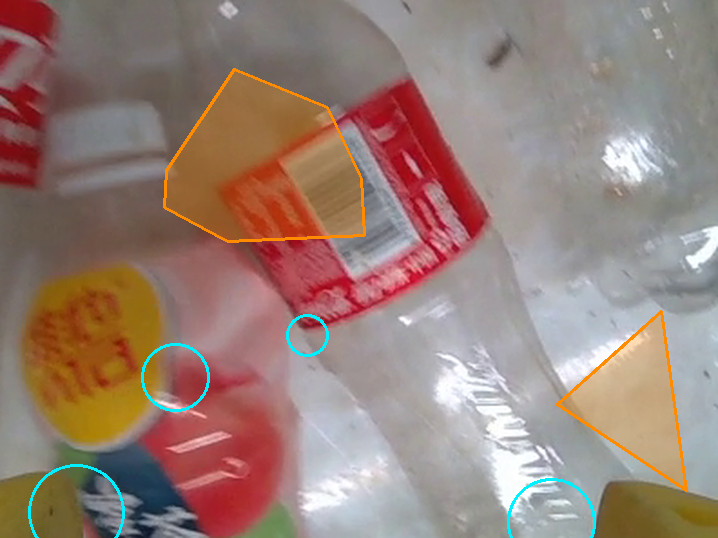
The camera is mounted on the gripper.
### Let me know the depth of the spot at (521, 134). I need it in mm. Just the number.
242

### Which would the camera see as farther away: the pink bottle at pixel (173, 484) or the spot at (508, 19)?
spot at (508, 19)

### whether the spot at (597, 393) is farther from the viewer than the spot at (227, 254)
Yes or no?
Yes.

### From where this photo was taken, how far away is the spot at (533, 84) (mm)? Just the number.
242

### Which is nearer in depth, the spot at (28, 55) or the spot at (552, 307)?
spot at (28, 55)

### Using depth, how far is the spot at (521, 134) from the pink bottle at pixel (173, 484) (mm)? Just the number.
157

